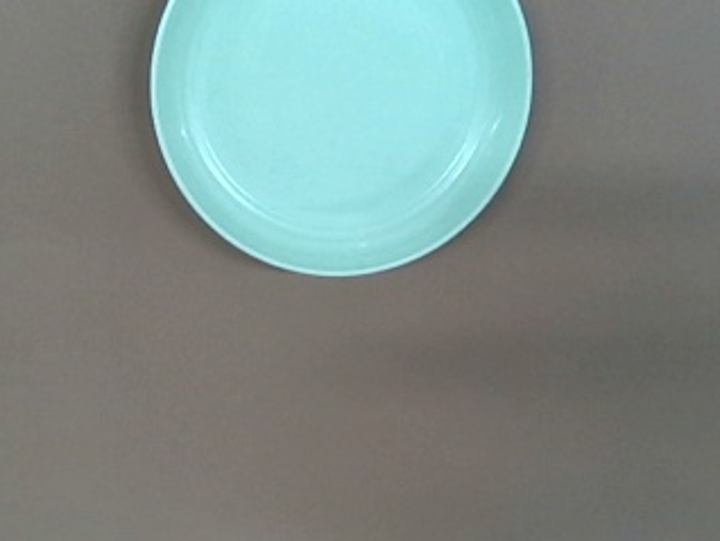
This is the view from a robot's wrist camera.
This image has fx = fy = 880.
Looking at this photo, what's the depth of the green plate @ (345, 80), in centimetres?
roughly 47.9 centimetres

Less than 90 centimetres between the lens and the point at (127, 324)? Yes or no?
yes

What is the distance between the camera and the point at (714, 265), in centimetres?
roughly 54.1 centimetres

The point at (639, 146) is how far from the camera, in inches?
roughly 20.2 inches

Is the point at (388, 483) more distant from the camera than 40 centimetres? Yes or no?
yes

